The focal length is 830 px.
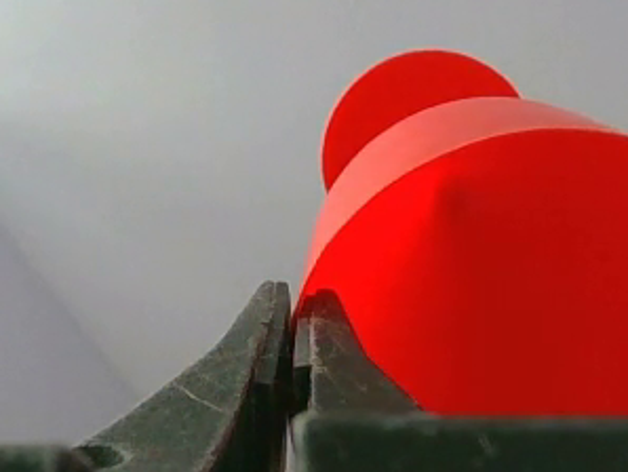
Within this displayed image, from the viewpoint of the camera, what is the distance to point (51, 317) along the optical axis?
1.04 metres

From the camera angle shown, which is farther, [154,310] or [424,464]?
[154,310]

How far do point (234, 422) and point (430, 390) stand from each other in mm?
93

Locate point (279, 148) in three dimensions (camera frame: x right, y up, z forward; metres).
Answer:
(-0.032, 0.083, 0.780)

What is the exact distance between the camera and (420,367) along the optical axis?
171 mm

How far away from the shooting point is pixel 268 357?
10.9 centimetres

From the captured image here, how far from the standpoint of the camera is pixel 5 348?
0.98 metres

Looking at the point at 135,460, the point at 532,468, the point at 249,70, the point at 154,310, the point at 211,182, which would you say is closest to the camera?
the point at 532,468

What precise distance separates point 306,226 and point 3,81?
375 millimetres

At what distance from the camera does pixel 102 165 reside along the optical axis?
0.90 meters

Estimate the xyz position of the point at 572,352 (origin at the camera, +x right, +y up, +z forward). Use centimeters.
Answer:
(5.2, -2.4, 16.8)

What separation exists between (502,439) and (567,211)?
12.8 cm

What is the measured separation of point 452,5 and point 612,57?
5.01 inches

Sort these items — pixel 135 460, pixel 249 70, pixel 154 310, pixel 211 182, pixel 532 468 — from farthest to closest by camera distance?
1. pixel 154 310
2. pixel 211 182
3. pixel 249 70
4. pixel 135 460
5. pixel 532 468

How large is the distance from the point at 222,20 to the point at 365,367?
671 millimetres

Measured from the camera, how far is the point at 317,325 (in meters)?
0.12

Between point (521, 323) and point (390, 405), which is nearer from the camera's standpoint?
point (390, 405)

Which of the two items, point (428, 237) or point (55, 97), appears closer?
point (428, 237)

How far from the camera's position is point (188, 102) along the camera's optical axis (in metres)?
0.80

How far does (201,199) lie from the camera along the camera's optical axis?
2.809ft

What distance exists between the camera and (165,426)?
84mm

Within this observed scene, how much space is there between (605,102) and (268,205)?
34.2cm

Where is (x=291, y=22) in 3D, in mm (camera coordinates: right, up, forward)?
(-19, 184, 705)
